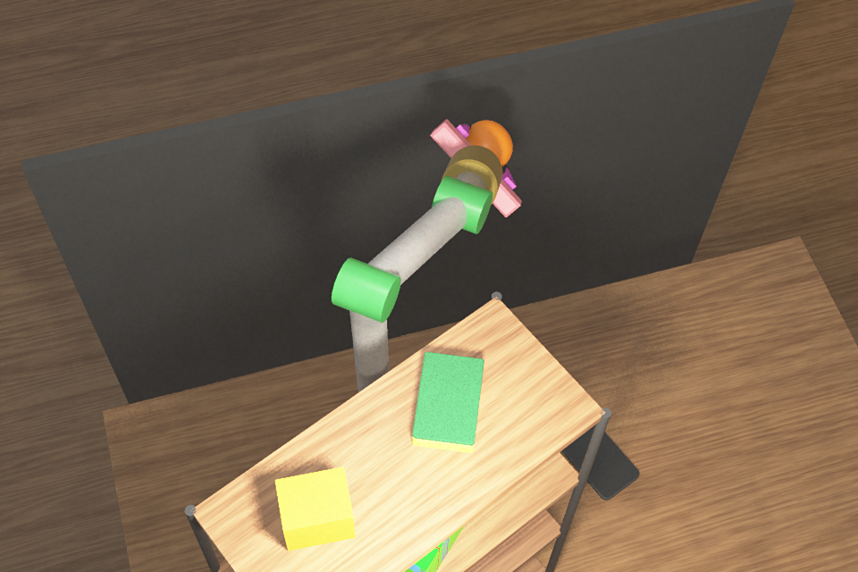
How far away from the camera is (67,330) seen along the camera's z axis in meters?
2.83

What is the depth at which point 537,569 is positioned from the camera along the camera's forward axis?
5.869ft

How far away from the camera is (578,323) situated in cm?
200.9

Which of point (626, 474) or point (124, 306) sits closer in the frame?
point (626, 474)

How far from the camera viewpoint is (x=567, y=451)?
188.7cm

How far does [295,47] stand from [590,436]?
67.85 inches

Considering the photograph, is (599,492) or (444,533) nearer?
(444,533)

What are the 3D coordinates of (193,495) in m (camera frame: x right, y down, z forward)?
(-0.354, 0.315, 1.848)

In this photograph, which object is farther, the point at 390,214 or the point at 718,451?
the point at 390,214

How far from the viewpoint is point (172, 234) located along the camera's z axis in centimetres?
200.3

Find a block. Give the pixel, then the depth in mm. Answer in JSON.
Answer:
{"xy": [315, 508], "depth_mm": 1174}

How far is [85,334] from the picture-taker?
2825 millimetres

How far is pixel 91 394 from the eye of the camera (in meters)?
2.75

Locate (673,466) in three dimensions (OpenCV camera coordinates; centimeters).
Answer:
(37.5, 27.6, 188.8)

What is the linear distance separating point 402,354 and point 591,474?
354 millimetres

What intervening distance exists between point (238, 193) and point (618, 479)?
2.435ft

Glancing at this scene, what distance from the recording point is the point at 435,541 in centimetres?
122.2

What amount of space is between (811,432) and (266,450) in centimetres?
84.8
